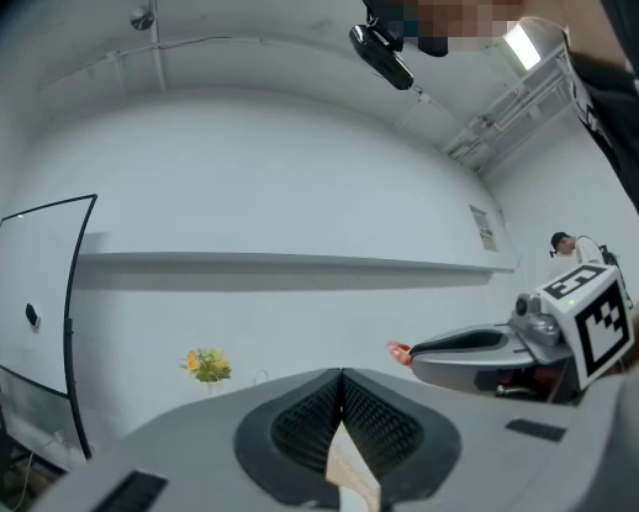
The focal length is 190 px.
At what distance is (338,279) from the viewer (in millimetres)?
998

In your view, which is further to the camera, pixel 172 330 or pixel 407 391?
pixel 172 330

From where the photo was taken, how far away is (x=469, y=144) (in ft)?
5.05

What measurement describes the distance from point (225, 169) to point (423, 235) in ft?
4.04

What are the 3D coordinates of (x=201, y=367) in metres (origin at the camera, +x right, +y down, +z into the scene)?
(-0.389, 0.346, 0.490)

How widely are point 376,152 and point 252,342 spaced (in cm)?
146.2

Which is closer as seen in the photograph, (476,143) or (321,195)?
(321,195)

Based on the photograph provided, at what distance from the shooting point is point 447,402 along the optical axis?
0.05 m

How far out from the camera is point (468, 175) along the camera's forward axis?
5.675 ft

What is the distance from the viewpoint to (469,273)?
4.482ft

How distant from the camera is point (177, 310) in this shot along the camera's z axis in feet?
2.41

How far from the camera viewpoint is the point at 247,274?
0.88 meters

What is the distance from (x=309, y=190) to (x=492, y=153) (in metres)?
2.40

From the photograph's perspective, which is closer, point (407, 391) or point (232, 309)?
point (407, 391)

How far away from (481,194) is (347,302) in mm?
2162

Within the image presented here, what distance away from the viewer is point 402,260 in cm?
100.8

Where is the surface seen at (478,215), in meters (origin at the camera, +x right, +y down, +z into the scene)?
(1.577, -0.454, 1.492)
